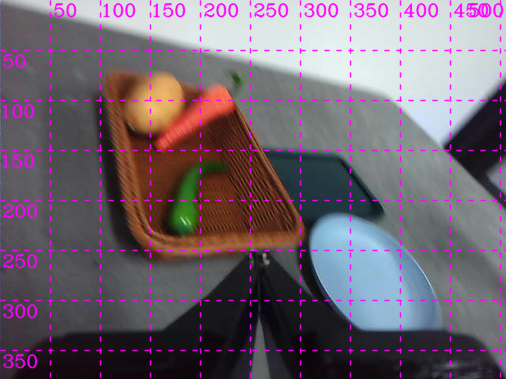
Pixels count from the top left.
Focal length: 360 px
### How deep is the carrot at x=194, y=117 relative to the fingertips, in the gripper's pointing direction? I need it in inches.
15.2 inches

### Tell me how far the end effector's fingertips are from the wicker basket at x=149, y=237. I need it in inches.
8.0 inches

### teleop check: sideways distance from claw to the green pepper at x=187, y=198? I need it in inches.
left by 3.1 inches

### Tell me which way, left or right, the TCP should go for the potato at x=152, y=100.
left

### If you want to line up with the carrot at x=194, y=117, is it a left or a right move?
left

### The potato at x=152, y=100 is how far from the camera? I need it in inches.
17.4 inches

